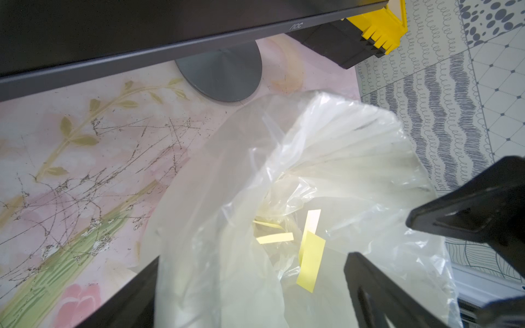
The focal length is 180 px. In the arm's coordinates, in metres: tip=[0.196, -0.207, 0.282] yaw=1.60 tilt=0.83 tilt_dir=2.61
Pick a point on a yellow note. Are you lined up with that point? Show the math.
Yellow note: pixel (312, 245)
Going straight down, the gripper lands at: (183, 221)
Error right in the picture ≈ 0.140 m
Error up in the picture ≈ -0.024 m
Picture right, in the arm's axes = (cos(yaw), sin(yaw)) = (cos(1.60), sin(1.60)) = (-0.029, 1.000)
Picture up, in the arm's axes = (-sin(yaw), cos(yaw)) = (-1.000, -0.029)
Move = error right · picture right + error up · picture up = 0.140 · (-0.029, 1.000) + (-0.024) · (-1.000, -0.029) = (0.020, 0.141) m
Goal = tip + move = (0.196, -0.207) + (0.020, 0.141) = (0.216, -0.066) m
Distance to move = √(0.020² + 0.141²) = 0.142 m
Lined up (within 0.02 m)? 0.142 ≥ 0.02, so no
